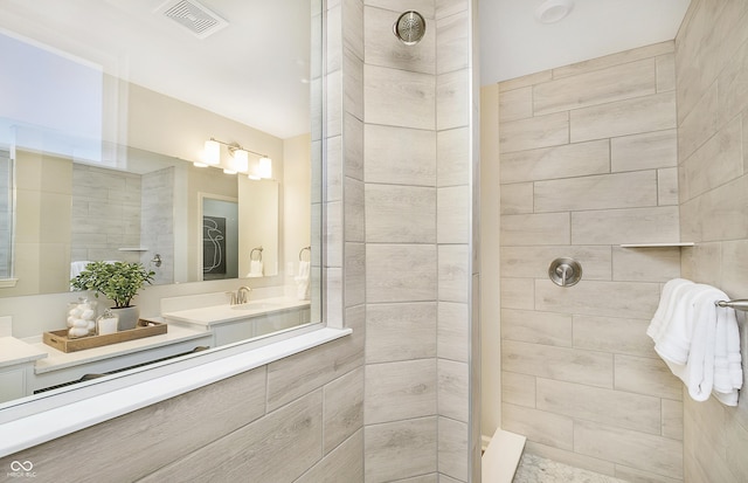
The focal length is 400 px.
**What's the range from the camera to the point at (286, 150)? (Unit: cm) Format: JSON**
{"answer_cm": 136}

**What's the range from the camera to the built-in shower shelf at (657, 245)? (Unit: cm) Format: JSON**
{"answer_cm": 170}

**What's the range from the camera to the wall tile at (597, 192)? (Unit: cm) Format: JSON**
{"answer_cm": 197}

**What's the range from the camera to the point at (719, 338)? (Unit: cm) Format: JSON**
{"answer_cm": 127}

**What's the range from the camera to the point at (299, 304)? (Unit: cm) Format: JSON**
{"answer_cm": 136}

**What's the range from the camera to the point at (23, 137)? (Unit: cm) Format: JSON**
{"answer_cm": 84}

